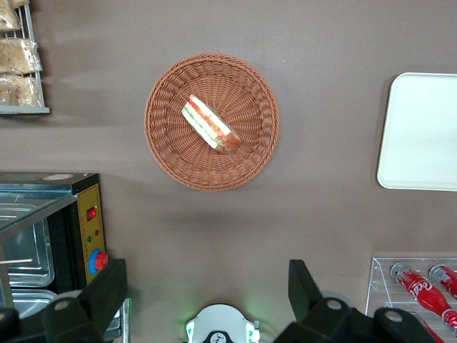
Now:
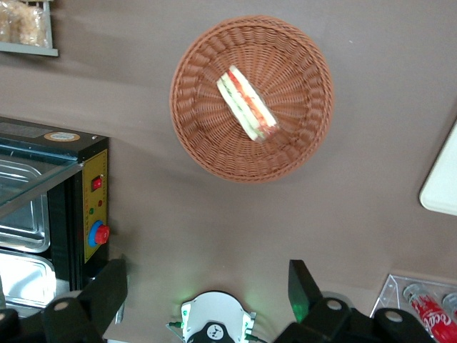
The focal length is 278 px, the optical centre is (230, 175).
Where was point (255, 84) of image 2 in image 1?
[213, 107]
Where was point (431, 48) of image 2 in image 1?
[349, 55]
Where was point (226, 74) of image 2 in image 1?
[187, 103]
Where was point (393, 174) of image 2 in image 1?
[349, 162]
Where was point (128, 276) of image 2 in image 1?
[131, 301]
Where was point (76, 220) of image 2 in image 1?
[75, 247]
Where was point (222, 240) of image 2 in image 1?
[213, 251]
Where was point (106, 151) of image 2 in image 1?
[98, 185]
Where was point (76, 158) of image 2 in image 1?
[70, 191]
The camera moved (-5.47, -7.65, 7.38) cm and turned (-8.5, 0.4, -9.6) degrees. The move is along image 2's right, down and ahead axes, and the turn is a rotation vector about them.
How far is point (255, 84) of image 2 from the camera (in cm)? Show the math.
Same point in image 1: (213, 107)
Lens distortion: small
With the camera's turn undone = (213, 107) rotated by (8.5, -0.4, 9.6) degrees = (226, 59)
Shift in x = 226 - 255 = -29 px
Pixels from centre = 226 - 230 = -4 px
Depth = (focal length * move right - pixels from centre * move ahead) / shift = (278 * (-5.47) - (-4) * 7.38) / (-29) = (-1520.66 - (-29.52)) / (-29) = -1491.14 / (-29) = 51.4 cm
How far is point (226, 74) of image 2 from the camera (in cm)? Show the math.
Same point in image 1: (187, 103)
Lens distortion: small
With the camera's turn undone = (187, 103) rotated by (8.5, -0.4, 9.6) degrees = (200, 50)
Shift in x = 200 - 226 = -26 px
Pixels from centre = 200 - 230 = -30 px
Depth = (focal length * move right - pixels from centre * move ahead) / shift = (278 * (-5.47) - (-30) * 7.38) / (-26) = (-1520.66 - (-221.4)) / (-26) = -1299.26 / (-26) = 50.0 cm
